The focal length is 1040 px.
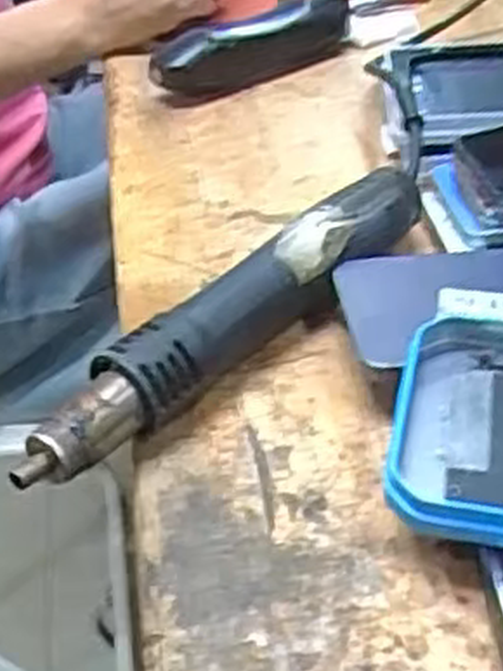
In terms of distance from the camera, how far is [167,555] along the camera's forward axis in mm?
350

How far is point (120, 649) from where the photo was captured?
1221 millimetres

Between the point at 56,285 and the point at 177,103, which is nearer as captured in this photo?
the point at 177,103

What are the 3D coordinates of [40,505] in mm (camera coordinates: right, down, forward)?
(-288, 232, 1404)

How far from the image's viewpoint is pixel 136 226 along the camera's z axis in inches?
21.19

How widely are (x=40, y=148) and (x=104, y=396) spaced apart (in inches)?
21.79

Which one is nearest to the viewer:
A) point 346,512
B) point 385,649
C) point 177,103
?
point 385,649

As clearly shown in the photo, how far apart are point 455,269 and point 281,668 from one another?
0.632 feet

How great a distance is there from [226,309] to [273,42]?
0.306 meters

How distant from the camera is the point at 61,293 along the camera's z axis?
82.9 centimetres

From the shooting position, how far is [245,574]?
340mm

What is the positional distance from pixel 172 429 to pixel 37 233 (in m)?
0.456

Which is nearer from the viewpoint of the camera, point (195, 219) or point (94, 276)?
point (195, 219)

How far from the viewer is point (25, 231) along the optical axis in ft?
2.702

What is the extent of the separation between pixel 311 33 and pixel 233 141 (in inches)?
4.52

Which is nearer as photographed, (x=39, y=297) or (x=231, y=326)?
(x=231, y=326)

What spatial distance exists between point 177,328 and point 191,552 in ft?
0.296

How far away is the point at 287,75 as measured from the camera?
2.155 ft

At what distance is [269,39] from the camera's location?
26.19 inches

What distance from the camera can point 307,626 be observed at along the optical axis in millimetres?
322

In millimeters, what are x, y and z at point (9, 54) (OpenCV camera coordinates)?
(-168, -194, 727)

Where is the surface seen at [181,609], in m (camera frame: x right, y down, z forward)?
(-0.023, 0.089, 0.331)

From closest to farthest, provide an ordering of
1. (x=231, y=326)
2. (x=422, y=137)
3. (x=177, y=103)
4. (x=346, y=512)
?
(x=346, y=512), (x=231, y=326), (x=422, y=137), (x=177, y=103)
